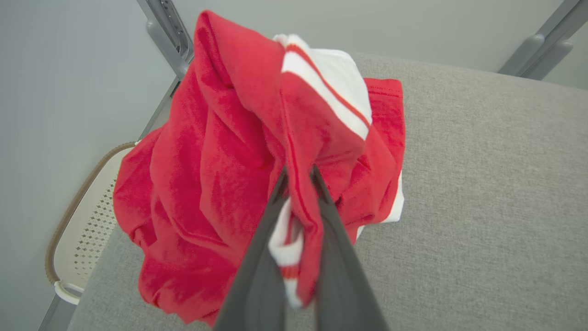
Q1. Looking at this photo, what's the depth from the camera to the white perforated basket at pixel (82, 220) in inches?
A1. 17.9 in.

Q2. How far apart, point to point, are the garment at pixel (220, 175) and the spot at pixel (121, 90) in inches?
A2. About 23.2 in apart.

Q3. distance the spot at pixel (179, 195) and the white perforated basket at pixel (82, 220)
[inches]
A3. 20.1 in or so.

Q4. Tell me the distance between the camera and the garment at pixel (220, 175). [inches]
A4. About 4.5 in from the camera.

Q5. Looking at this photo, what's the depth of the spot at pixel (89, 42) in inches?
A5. About 17.1 in.

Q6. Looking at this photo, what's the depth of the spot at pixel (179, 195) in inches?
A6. Around 5.2 in.

